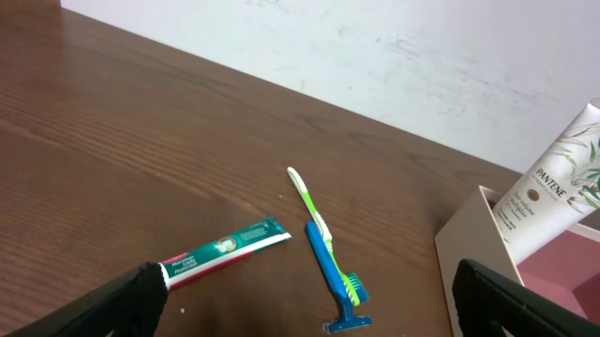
**Question:** A curtain drawn across the picture starting from the left side would cover which first, the toothpaste tube at 194,263 or the white Pantene tube at 553,197? Format: JSON
**Answer:** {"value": "the toothpaste tube"}

**Question:** If the toothpaste tube at 194,263 were slid sideways to the farther side edge of the photo, which edge would it reach, left or right? Format: JSON
**Answer:** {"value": "right"}

**Question:** If the white Pantene tube at 553,197 were moved farther out on its current side of the gripper, which way would it go in the image, right or left? Format: JSON
**Answer:** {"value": "right"}

